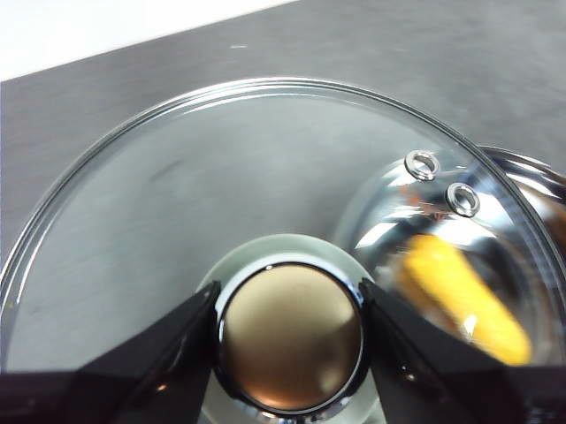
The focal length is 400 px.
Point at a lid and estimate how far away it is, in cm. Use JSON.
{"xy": [226, 165], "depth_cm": 47.6}
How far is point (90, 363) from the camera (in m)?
0.08
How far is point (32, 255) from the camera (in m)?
0.15
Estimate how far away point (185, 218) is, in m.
0.45
